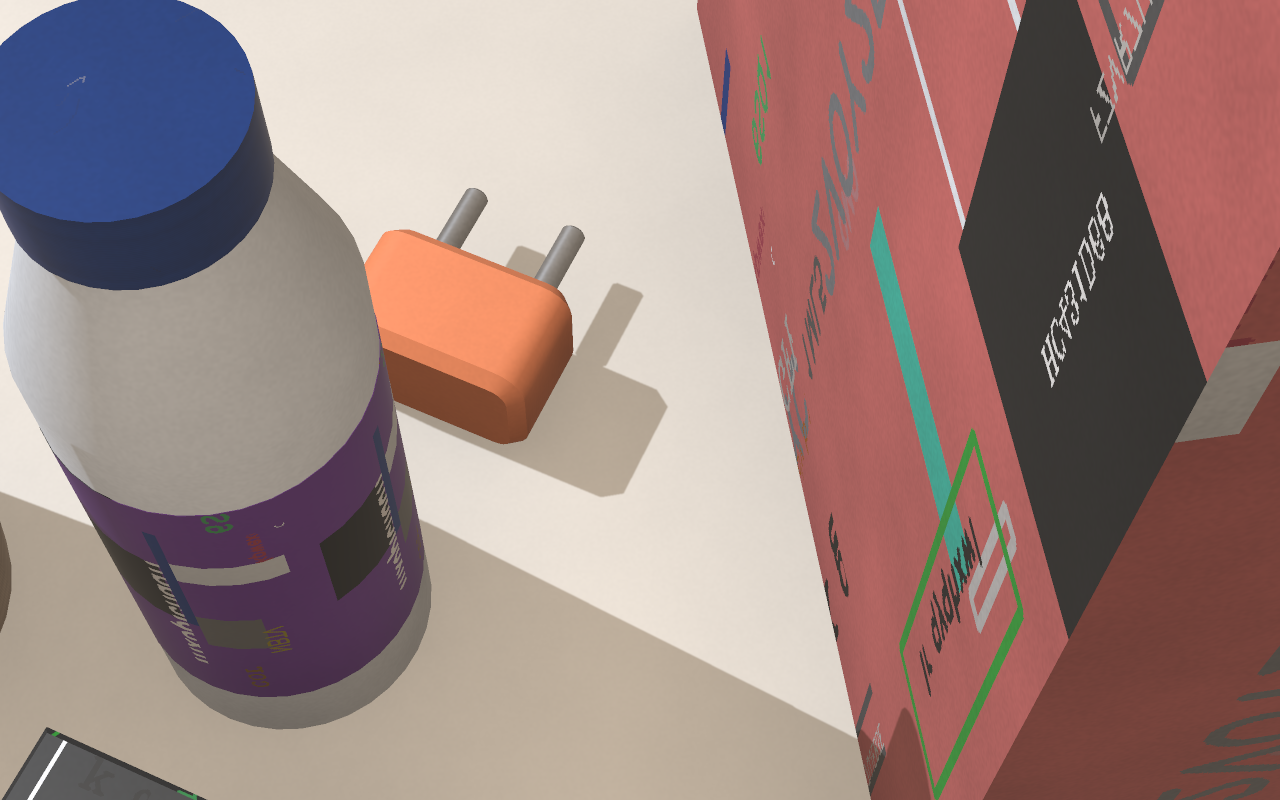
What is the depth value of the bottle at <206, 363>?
221 mm

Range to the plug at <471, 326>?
321 mm

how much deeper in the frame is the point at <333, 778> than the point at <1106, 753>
86 mm

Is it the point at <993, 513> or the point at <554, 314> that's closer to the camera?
the point at <993, 513>

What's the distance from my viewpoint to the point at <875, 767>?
297 mm

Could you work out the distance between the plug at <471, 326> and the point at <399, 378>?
17 mm

